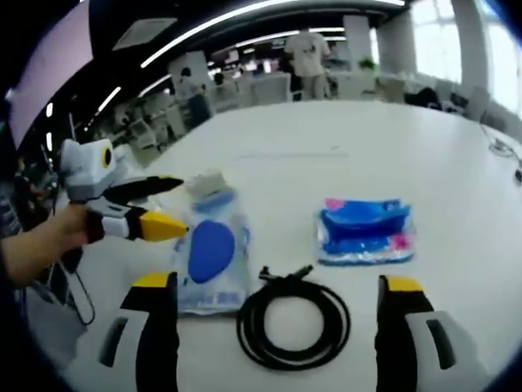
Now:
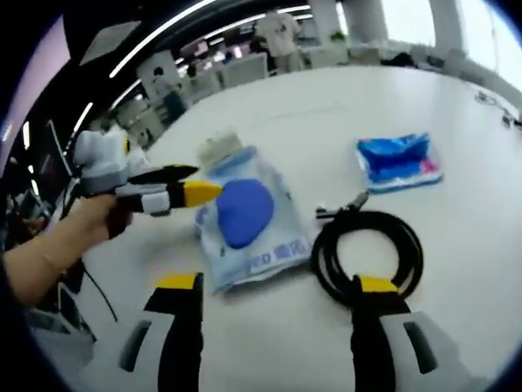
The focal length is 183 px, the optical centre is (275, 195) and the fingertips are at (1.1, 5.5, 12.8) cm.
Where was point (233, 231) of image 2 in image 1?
[195, 267]
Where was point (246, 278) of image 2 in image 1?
[193, 309]
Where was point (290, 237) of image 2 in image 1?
[233, 288]
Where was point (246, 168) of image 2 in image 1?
[224, 211]
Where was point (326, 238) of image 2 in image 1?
[258, 300]
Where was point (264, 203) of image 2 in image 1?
[225, 250]
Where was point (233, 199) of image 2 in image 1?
[204, 239]
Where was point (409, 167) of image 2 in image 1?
[376, 241]
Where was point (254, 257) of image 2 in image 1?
[203, 295]
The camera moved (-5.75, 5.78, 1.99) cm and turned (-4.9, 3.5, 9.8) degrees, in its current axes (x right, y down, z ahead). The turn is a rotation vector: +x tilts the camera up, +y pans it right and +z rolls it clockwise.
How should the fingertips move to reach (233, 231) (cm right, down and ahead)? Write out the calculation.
In image 1: (195, 267)
Lens distortion: too large to triangulate
Depth ≈ 20.2 cm
Right of the camera ≈ -4.8 cm
Down from the camera ≈ 4.1 cm
From the fingertips = (right, down, depth) - fingertips = (-4.8, 4.1, 20.2) - (1.1, 5.5, 12.8) = (-5.9, -1.4, 7.4) cm
Between the fingers? no
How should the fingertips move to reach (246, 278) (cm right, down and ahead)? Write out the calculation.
In image 1: (193, 309)
Lens distortion: too large to triangulate
Depth ≈ 15.0 cm
Right of the camera ≈ -2.6 cm
Down from the camera ≈ 7.4 cm
From the fingertips = (right, down, depth) - fingertips = (-2.6, 7.4, 15.0) - (1.1, 5.5, 12.8) = (-3.7, 1.9, 2.2) cm
Between the fingers? no
